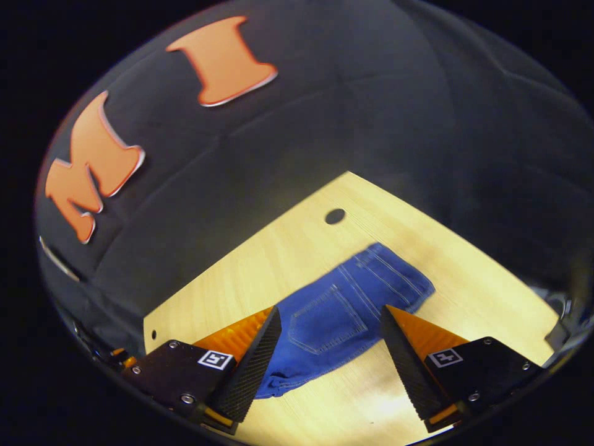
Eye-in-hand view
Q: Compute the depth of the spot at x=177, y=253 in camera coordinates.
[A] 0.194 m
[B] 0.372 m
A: B
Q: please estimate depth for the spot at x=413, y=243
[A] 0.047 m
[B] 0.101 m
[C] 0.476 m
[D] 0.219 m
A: D
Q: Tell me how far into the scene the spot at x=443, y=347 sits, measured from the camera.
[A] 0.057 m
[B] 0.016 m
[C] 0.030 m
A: A
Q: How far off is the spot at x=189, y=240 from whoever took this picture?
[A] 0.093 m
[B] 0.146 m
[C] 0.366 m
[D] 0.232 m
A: C
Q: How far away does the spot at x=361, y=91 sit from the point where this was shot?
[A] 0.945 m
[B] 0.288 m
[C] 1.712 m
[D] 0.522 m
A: B
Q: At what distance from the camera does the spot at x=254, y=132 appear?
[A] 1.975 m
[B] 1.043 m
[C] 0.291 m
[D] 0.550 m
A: C
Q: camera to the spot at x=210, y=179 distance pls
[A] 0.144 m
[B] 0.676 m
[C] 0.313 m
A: C
